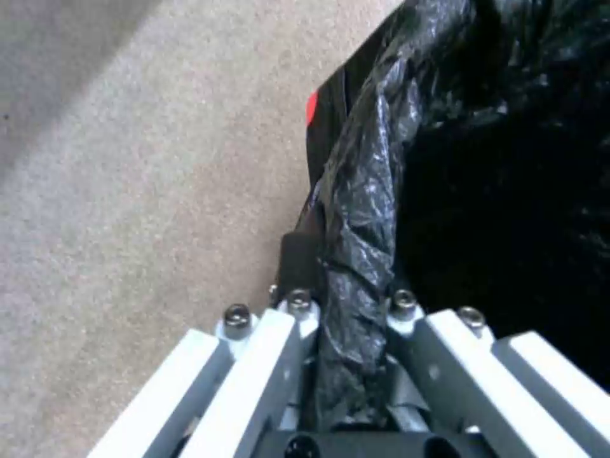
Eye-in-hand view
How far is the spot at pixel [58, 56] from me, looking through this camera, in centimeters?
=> The depth is 33.3cm.
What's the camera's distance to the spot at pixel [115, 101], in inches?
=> I'd say 13.3in.
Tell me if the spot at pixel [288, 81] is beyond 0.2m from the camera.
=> Yes
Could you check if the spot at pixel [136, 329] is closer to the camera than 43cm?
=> Yes
